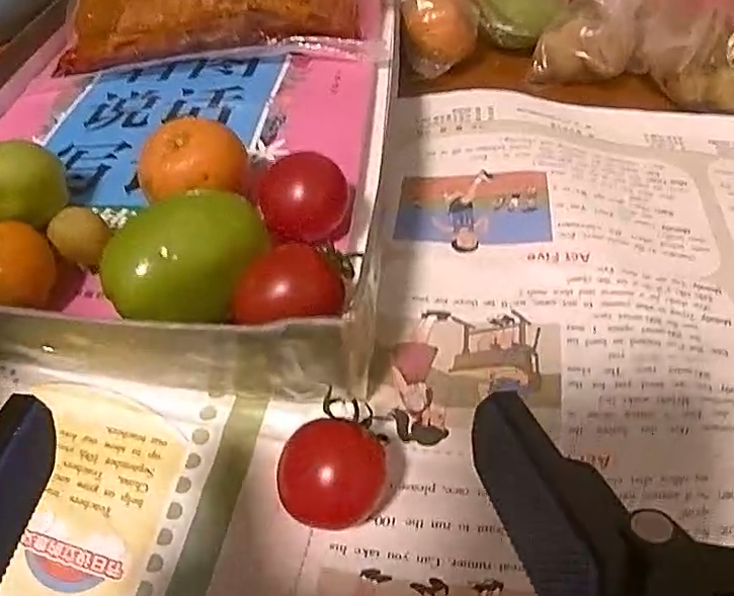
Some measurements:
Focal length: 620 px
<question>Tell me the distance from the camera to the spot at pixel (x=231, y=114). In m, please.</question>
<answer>0.281 m.</answer>
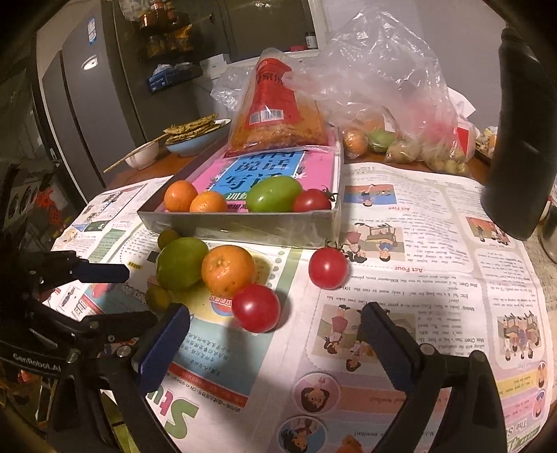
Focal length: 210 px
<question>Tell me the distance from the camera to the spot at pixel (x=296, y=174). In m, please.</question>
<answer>0.266 m.</answer>
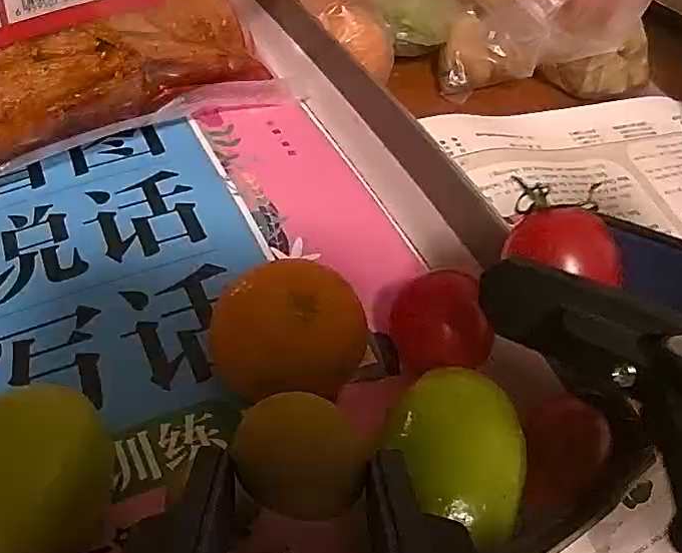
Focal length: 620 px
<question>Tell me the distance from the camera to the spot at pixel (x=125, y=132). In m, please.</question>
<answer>0.239 m.</answer>
